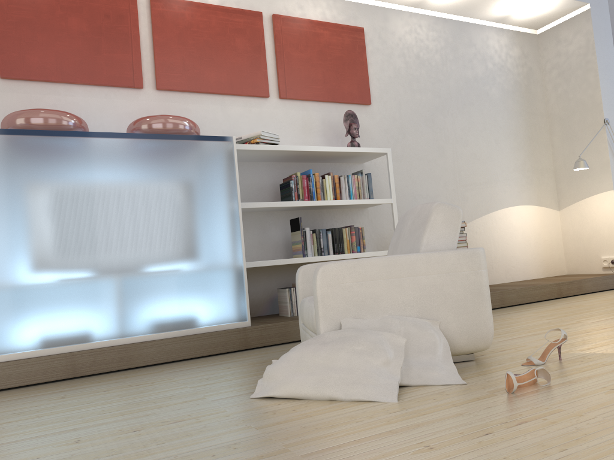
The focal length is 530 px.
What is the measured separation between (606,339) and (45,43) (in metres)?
4.28

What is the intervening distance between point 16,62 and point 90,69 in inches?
19.7

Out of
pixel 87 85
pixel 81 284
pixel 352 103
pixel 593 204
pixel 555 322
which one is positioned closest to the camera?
pixel 81 284

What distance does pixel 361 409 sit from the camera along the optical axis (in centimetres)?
204

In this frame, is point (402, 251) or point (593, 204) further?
point (593, 204)

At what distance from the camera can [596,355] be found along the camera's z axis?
2.61 meters

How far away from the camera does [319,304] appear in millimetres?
2540

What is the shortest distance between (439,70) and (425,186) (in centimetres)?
134

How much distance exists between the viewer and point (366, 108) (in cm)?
534

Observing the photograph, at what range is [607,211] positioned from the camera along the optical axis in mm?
5982

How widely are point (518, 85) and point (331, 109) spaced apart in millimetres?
2706

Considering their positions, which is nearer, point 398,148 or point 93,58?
point 93,58

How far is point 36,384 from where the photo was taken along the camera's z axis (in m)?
3.20

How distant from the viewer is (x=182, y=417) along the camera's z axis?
7.08 ft

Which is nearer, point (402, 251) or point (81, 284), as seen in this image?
point (402, 251)

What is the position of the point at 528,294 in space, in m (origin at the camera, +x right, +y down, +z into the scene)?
(2.14, 0.63, 5.13)

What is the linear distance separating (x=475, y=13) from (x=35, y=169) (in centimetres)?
498

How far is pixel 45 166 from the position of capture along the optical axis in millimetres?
3316

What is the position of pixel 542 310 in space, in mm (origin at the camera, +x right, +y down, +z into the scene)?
(2010, 687, 4531)

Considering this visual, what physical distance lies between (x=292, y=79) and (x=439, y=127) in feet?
5.87

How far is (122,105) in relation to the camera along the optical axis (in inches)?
167

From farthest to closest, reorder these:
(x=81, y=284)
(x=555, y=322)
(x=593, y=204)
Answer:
(x=593, y=204)
(x=555, y=322)
(x=81, y=284)

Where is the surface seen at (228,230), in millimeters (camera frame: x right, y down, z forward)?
(-563, 2, 3828)
